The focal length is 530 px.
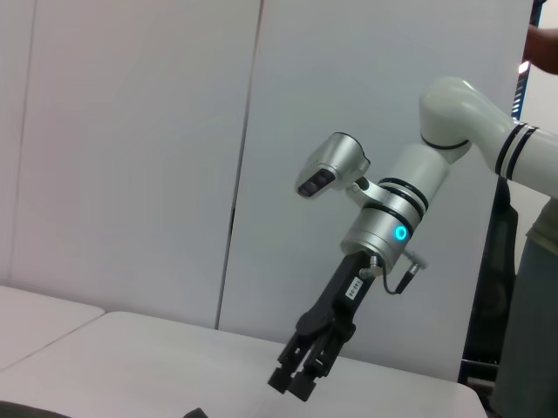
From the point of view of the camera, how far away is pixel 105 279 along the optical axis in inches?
35.19

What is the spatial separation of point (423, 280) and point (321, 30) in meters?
0.405

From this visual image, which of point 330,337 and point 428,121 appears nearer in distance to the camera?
point 330,337

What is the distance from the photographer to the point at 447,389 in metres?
0.761

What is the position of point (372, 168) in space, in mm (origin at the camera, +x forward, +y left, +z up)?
(798, -149, 65)

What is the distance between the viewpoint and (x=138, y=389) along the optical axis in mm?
629

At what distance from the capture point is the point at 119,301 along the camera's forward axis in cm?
89.3

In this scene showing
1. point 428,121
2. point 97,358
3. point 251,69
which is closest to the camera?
point 428,121

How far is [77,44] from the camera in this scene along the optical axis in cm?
86.3

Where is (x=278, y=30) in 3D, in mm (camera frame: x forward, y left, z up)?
(800, -8, 273)

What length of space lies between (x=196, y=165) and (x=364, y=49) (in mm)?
310

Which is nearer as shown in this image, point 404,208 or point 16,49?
point 404,208

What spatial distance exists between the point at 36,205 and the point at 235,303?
0.378 m

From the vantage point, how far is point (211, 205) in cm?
84.8

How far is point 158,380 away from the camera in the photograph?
2.153 ft

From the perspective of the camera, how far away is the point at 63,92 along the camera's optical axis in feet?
2.871

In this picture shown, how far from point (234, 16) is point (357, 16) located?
18.3 cm
